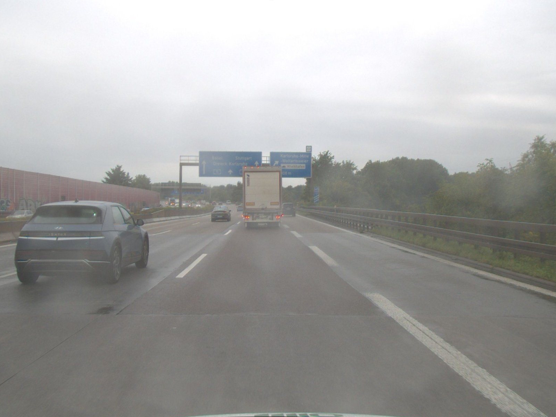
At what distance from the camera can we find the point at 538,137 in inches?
1345

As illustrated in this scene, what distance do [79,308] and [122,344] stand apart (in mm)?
2549

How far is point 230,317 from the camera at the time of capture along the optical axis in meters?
7.90

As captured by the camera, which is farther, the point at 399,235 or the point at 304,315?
the point at 399,235

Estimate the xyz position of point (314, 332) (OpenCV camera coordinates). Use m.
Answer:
(0.45, 1.45, 6.87)

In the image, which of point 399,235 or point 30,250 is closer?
point 30,250

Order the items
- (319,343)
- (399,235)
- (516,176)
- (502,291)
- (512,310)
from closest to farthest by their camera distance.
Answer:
(319,343)
(512,310)
(502,291)
(516,176)
(399,235)

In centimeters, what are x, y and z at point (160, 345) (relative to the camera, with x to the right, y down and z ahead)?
(-133, 147, 631)

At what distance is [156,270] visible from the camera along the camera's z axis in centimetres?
1379

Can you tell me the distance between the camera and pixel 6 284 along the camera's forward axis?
8849mm

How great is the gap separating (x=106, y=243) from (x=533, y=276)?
8.87 meters

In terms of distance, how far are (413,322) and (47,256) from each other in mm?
5717

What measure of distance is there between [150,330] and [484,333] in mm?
4117

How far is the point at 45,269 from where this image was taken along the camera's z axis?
8987 millimetres

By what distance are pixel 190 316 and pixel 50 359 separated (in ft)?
8.35

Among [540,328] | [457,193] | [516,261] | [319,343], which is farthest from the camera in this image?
[457,193]

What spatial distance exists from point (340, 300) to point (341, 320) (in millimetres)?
1451

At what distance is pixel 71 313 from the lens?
26.4 ft

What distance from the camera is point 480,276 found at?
42.3 ft

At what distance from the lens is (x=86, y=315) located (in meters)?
7.95

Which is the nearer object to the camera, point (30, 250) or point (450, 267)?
point (30, 250)

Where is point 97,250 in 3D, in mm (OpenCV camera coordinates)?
(-2987, 657, 9255)

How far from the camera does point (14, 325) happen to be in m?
8.73
